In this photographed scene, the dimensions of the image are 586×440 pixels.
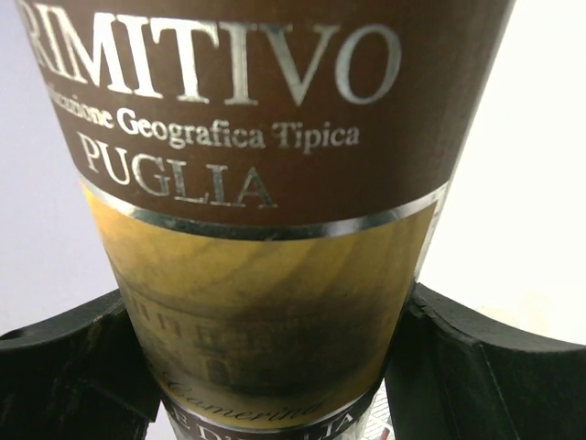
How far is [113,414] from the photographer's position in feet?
0.142

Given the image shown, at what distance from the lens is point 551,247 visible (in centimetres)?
27.9

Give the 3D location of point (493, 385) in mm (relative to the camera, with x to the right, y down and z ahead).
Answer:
(17, 14, 31)

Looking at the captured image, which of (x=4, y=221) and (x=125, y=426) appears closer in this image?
(x=125, y=426)

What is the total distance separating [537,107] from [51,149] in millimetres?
599

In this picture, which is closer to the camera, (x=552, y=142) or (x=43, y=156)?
(x=552, y=142)

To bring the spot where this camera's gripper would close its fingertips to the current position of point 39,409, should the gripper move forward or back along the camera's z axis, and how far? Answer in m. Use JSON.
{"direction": "back", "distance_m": 0.118}

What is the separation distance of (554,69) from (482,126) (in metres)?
0.070

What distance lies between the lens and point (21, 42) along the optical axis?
0.515 metres

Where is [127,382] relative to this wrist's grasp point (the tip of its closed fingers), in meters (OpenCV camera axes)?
(-0.016, 0.002, -0.103)

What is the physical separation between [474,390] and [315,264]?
0.025 meters

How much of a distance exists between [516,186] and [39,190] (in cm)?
59.5

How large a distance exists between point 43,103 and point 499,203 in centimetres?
61.0

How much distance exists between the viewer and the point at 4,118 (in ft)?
1.645

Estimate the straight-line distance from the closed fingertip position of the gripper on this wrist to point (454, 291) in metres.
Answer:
0.292

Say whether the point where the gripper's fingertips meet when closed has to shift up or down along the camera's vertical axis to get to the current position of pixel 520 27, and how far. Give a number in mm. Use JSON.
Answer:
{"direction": "up", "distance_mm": 174}

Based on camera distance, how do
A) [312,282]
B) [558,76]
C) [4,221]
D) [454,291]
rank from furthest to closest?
[4,221] > [454,291] > [558,76] > [312,282]

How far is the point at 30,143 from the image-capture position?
1.678 feet

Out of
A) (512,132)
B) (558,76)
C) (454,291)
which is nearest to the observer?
(558,76)

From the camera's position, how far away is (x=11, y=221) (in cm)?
49.5

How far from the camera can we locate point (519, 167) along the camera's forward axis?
295 mm

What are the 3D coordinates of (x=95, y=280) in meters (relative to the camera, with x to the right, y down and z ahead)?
(-0.298, 0.084, 0.530)

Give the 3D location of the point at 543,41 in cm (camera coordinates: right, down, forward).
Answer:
(18.6, -13.7, 26.5)

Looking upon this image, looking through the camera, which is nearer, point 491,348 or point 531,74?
point 491,348

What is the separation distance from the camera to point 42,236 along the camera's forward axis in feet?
1.668

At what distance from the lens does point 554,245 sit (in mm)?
278

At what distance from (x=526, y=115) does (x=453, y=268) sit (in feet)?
0.532
